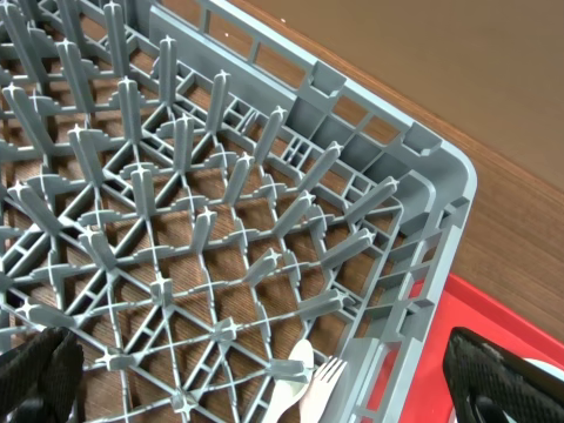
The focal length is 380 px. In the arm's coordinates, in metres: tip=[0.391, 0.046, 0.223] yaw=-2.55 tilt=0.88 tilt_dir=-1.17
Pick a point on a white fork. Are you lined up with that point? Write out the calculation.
White fork: at (320, 382)
Where the gripper would land if lowered vertically: (194, 364)
Gap right in the picture ≈ 0.096 m
Gap up in the picture ≈ -0.011 m
Picture right, in the arm's axes = (cos(yaw), sin(yaw)) = (cos(-2.55), sin(-2.55)) = (-0.830, -0.558)
Picture up, in the arm's axes = (-sin(yaw), cos(yaw)) = (0.558, -0.830)
Move = gap right · picture right + gap up · picture up = 0.096 · (-0.830, -0.558) + (-0.011) · (0.558, -0.830) = (-0.086, -0.044) m
Goal = tip + move = (0.391, 0.046) + (-0.086, -0.044) = (0.305, 0.002) m
Length of the move = √((-0.086)² + (-0.044)²) = 0.097 m
Lined up (within 0.02 m)? 0.097 ≥ 0.02, so no
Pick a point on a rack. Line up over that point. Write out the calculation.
Rack: at (438, 201)
Where the gripper would land if lowered vertically: (194, 364)
Gap right in the picture ≈ 0.197 m
Gap up in the picture ≈ 0.135 m
Picture right, in the arm's axes = (cos(yaw), sin(yaw)) = (cos(-2.55), sin(-2.55)) = (-0.830, -0.558)
Picture up, in the arm's axes = (-sin(yaw), cos(yaw)) = (0.558, -0.830)
Move = gap right · picture right + gap up · picture up = 0.197 · (-0.830, -0.558) + 0.135 · (0.558, -0.830) = (-0.088, -0.222) m
Goal = tip + move = (0.391, 0.046) + (-0.088, -0.222) = (0.303, -0.176) m
Length of the move = √((-0.088)² + (-0.222)²) = 0.239 m
Already lined up (within 0.02 m)? 0.239 ≥ 0.02, so no
